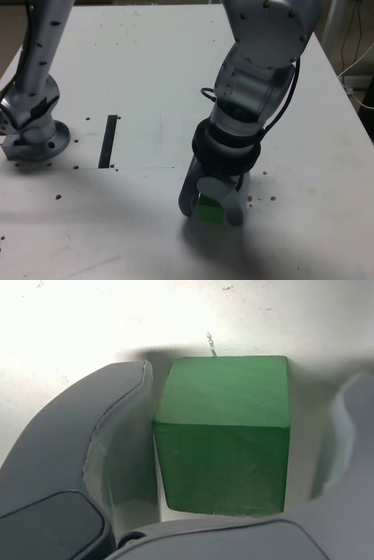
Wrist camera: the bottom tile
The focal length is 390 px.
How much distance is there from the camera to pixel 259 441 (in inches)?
4.44

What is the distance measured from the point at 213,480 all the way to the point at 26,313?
9.4 centimetres

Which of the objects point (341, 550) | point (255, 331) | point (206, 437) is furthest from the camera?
point (255, 331)

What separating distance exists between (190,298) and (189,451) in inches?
2.05

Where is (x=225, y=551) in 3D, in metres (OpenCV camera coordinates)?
(0.005, 0.019, 0.059)

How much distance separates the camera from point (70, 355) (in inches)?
6.03

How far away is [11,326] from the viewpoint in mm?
149

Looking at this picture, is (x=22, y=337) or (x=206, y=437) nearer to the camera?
(x=206, y=437)

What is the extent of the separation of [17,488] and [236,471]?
0.214ft

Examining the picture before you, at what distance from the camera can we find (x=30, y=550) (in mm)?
64

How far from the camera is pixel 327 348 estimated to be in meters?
0.136

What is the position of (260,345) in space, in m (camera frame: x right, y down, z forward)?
(0.025, -0.026, 0.139)

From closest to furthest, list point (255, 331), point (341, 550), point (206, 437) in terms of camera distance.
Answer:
1. point (341, 550)
2. point (206, 437)
3. point (255, 331)

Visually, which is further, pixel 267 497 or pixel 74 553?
pixel 267 497

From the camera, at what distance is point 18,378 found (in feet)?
0.541

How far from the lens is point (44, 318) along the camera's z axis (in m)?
0.144

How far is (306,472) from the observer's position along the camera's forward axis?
17.2cm

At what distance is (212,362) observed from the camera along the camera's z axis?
5.54 inches

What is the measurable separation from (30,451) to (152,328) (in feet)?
0.240

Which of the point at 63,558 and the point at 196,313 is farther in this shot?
the point at 196,313

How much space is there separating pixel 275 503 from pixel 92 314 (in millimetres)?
91

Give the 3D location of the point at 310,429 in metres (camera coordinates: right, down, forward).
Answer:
(0.048, 0.003, 0.158)

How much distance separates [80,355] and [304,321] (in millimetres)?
84
